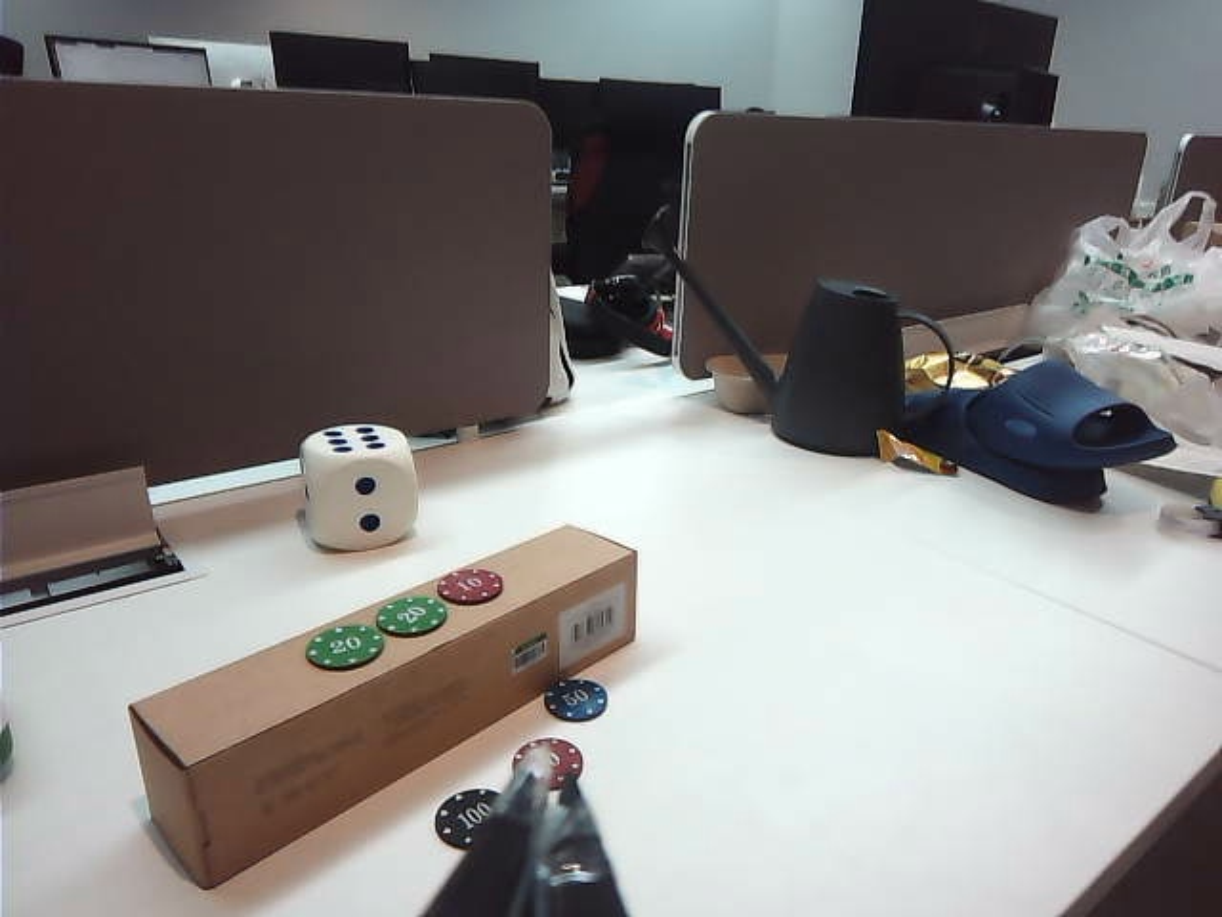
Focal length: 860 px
the white die z distance from camera: 68.2cm.
the rectangular box/the blue chip closer to camera: The rectangular box.
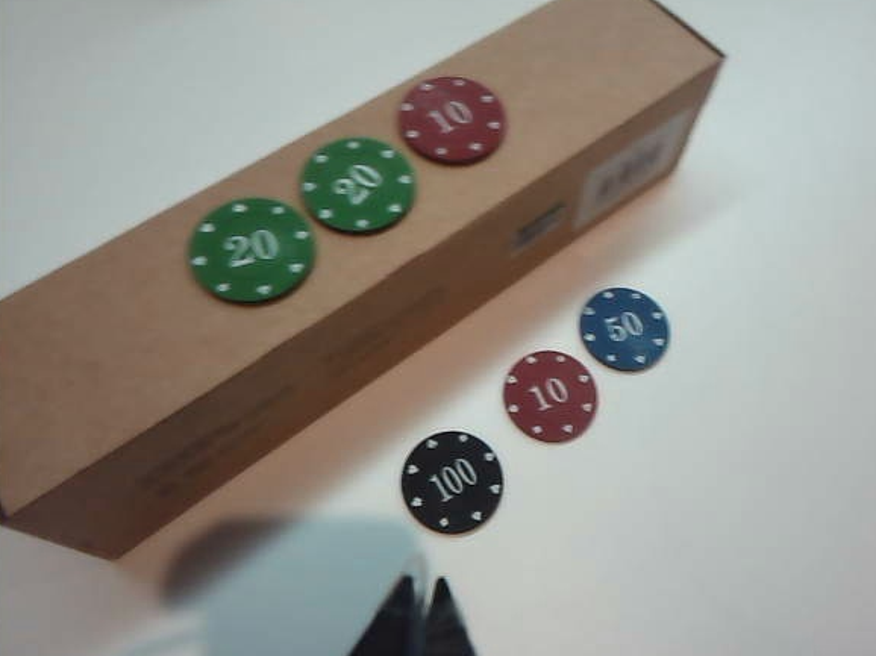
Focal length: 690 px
the rectangular box z distance from camera: 20.3cm.
